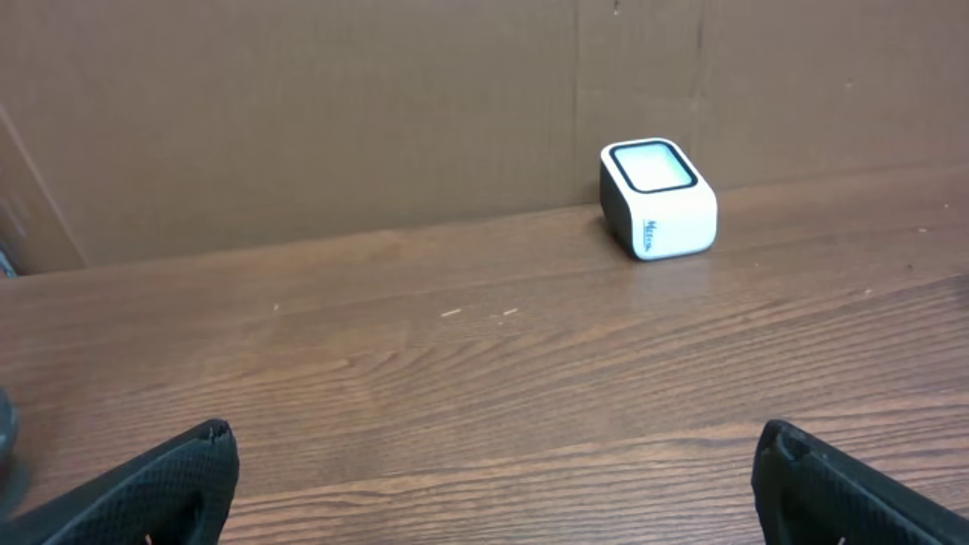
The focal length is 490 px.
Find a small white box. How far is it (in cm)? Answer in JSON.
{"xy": [657, 197], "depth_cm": 47.8}
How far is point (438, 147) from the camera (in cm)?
60.3
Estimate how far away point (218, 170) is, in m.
0.605
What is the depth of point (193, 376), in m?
0.401
